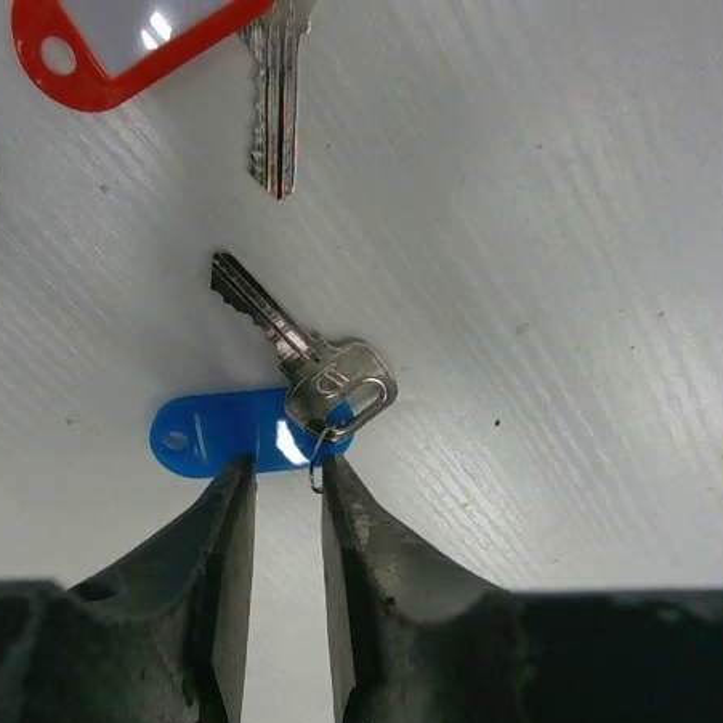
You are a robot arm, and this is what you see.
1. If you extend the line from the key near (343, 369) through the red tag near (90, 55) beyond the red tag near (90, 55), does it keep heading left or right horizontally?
left
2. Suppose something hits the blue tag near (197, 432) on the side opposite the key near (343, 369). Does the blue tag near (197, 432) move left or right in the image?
right
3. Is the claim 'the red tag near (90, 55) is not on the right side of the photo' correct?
yes
